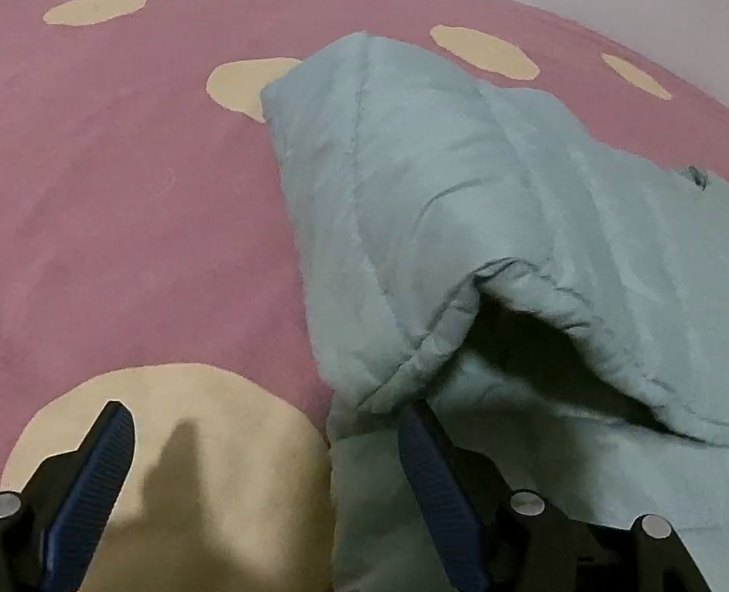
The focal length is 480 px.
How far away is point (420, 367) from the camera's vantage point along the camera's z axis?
4.81 inches

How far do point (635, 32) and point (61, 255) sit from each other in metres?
0.880

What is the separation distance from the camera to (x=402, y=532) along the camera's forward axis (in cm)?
11.3

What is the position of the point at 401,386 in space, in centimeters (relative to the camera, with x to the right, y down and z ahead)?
(1.0, 2.4, 12.6)

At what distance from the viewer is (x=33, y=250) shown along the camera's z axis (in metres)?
0.168

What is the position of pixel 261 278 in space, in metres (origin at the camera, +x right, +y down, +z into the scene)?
(-0.040, -0.007, 0.185)

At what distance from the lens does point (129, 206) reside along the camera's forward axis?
0.640 feet

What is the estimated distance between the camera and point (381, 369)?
0.417ft

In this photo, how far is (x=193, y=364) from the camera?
0.153 m

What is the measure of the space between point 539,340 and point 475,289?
5.3 centimetres

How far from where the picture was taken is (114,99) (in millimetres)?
251

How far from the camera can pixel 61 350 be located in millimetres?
144

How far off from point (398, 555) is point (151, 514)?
7.2cm

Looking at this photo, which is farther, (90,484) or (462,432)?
(462,432)

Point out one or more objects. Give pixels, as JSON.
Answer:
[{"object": "pale blue quilted jacket", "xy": [524, 224]}]

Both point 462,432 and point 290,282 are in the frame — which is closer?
point 462,432

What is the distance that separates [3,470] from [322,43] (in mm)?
370

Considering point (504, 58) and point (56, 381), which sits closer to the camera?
point (56, 381)
